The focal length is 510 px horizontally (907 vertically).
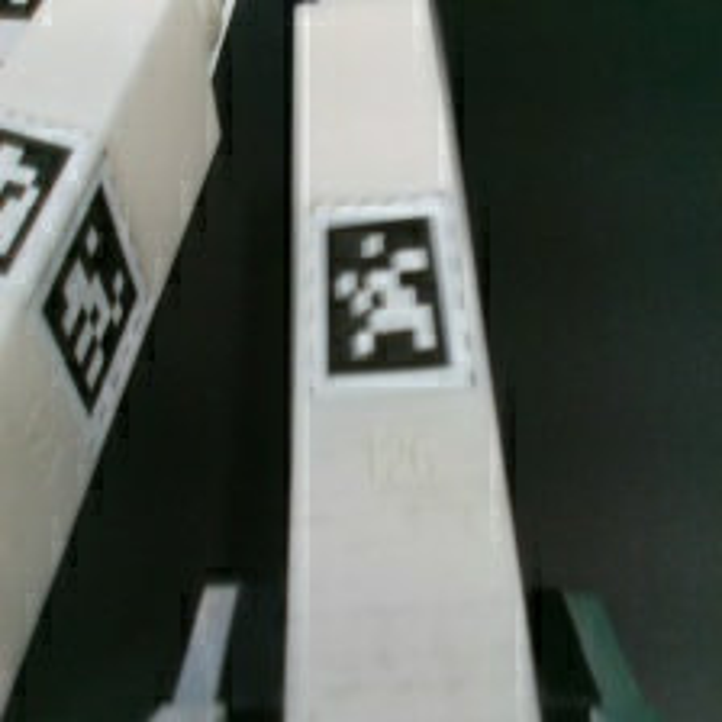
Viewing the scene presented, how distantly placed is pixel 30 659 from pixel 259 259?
0.07 m

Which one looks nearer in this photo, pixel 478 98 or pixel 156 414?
pixel 156 414

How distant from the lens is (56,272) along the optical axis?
0.09 metres

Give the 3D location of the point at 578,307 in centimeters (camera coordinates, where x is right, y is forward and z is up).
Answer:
(5.0, 12.0, 0.6)

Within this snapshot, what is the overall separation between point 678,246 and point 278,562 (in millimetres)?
105

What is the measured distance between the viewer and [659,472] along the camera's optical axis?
10.4 centimetres

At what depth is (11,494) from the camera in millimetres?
84

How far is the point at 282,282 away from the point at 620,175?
0.297ft

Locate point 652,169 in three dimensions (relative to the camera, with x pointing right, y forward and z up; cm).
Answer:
(7.7, 13.7, 2.8)

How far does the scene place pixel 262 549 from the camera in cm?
10.0

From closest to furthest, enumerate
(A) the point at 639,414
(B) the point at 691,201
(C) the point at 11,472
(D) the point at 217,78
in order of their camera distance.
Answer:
(C) the point at 11,472
(A) the point at 639,414
(B) the point at 691,201
(D) the point at 217,78

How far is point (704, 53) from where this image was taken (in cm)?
15.5

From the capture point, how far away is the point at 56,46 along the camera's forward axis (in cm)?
11.0

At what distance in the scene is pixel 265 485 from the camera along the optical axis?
105 mm

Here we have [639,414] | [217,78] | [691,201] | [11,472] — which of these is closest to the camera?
[11,472]

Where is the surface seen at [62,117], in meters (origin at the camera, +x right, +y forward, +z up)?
(-0.060, 0.101, 0.027)

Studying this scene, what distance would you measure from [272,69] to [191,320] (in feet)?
0.20

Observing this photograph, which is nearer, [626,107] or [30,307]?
[30,307]

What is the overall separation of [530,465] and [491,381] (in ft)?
0.04

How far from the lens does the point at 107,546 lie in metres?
0.10

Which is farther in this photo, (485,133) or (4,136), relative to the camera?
(485,133)

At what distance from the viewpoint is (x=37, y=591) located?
9.1cm
